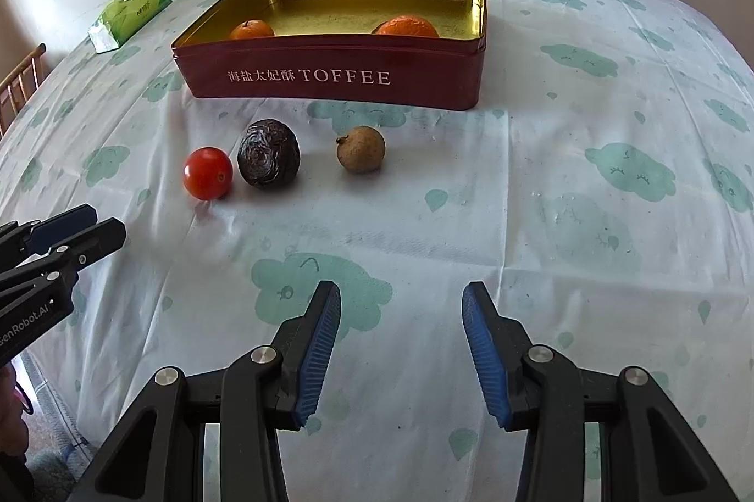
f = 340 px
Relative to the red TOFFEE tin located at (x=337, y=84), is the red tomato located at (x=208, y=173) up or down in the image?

down

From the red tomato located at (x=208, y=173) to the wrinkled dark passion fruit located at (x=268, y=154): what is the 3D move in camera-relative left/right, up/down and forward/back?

36 mm to the right; 9 mm up; 3 mm forward

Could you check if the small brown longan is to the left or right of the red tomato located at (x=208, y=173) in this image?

right

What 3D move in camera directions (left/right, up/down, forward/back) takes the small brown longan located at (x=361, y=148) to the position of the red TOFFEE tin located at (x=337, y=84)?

22 mm to the left; 50 mm up; 39 mm forward

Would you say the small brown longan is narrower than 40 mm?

yep

